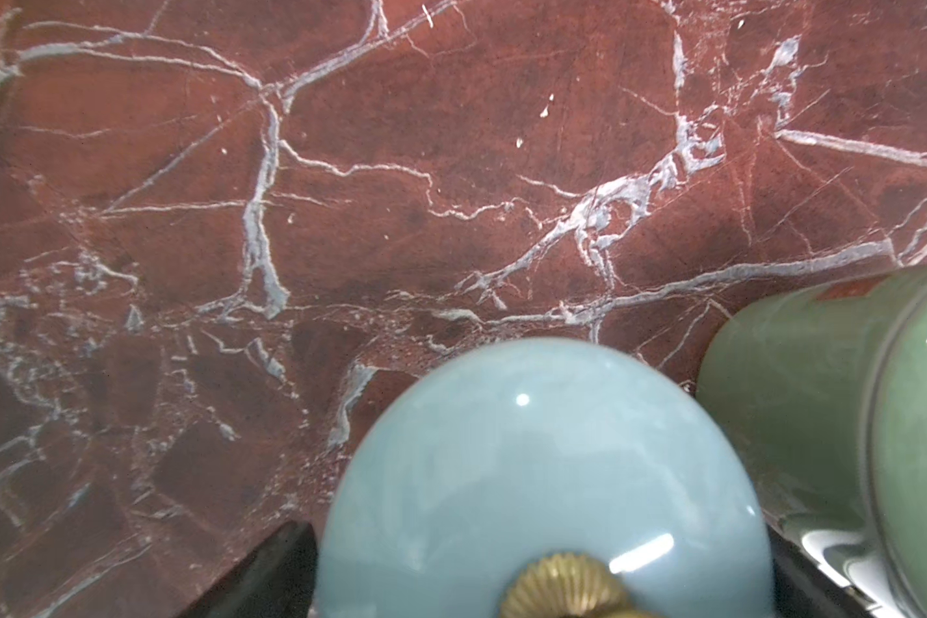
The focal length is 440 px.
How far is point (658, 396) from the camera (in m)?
0.076
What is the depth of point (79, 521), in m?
0.153
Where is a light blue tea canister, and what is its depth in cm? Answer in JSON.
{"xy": [545, 543], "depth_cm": 6.7}
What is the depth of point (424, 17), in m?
0.175
